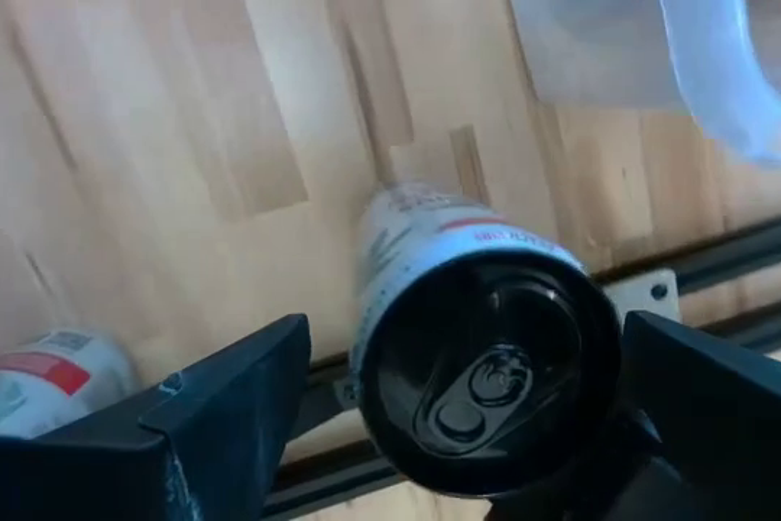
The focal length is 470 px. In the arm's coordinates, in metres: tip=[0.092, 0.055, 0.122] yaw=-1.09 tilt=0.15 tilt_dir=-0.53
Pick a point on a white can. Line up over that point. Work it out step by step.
White can: pixel (58, 378)
Spot straight below the gripper: (424, 221)
Gap right in the picture ~ -0.154 m
Gap up in the picture ~ -0.053 m
Picture right, in the arm's axes = (cos(yaw), sin(yaw)) = (cos(-1.09), sin(-1.09)) = (0.462, -0.887)
Picture up, in the arm's axes = (-sin(yaw), cos(yaw)) = (0.887, 0.462)
Move = gap right * picture right + gap up * picture up = -0.154 * (0.462, -0.887) + (-0.053) * (0.887, 0.462) = (-0.118, 0.112) m
New position = tip + move = (0.092, 0.055) + (-0.118, 0.112) = (-0.026, 0.167) m
Length of the move = sqrt((-0.118)**2 + 0.112**2) = 0.163 m
Lined up to begin with (within 0.02 m)? 0.163 >= 0.02, so no
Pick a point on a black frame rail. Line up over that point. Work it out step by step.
Black frame rail: pixel (318, 482)
Spot straight below the gripper: (424, 221)
Gap right in the picture ~ -0.059 m
Gap up in the picture ~ -0.134 m
Picture right, in the arm's axes = (cos(yaw), sin(yaw)) = (cos(-1.09), sin(-1.09)) = (0.462, -0.887)
Picture up, in the arm's axes = (-sin(yaw), cos(yaw)) = (0.887, 0.462)
Move = gap right * picture right + gap up * picture up = -0.059 * (0.462, -0.887) + (-0.134) * (0.887, 0.462) = (-0.146, -0.010) m
New position = tip + move = (0.092, 0.055) + (-0.146, -0.010) = (-0.054, 0.045) m
Length of the move = sqrt((-0.146)**2 + (-0.010)**2) = 0.146 m
Lined up to begin with (within 0.02 m)? 0.146 >= 0.02, so no
